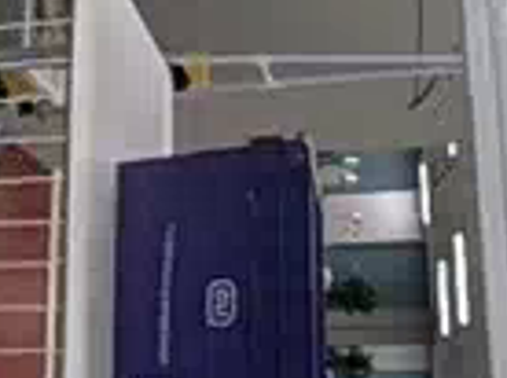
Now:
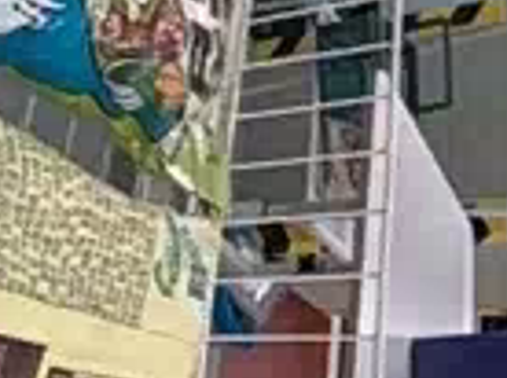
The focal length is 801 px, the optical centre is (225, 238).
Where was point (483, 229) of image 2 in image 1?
[184, 76]
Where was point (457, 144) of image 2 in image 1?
[161, 4]
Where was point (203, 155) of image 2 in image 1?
out of view
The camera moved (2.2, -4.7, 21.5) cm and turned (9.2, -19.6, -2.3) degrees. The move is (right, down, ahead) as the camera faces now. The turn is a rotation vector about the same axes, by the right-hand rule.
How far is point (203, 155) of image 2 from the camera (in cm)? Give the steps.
Match in image 1: out of view, so can't triangulate
Depth ≈ 31.9 cm
